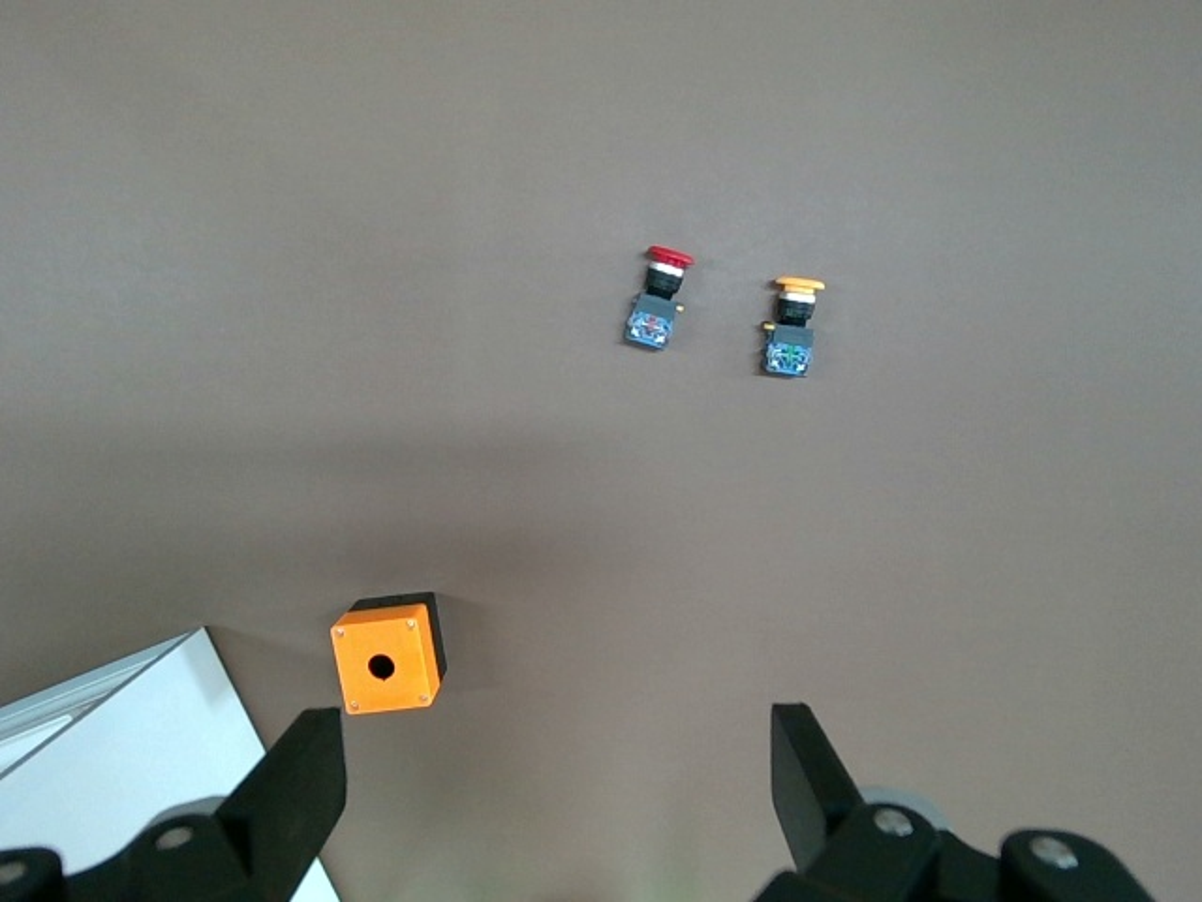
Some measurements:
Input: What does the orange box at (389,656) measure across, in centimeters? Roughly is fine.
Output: ~9 centimeters
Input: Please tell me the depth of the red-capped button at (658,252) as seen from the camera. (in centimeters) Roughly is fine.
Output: ~57 centimeters
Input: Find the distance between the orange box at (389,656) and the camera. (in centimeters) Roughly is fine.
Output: ~59 centimeters
